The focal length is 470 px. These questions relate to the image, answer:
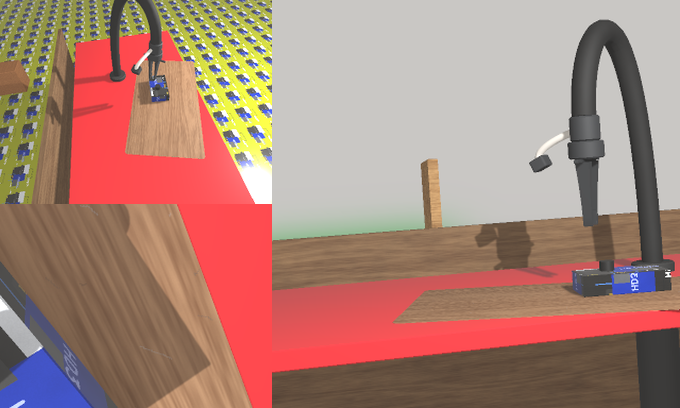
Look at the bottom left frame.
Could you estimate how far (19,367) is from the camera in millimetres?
220

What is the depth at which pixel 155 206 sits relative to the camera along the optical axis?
0.778 ft

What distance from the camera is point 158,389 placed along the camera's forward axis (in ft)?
0.938

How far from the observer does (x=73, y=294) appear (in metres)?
0.249

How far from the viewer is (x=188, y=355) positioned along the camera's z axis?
279mm

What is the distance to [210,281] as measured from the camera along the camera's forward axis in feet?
0.858

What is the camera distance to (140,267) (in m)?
0.250

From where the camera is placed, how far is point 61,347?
24.5 centimetres
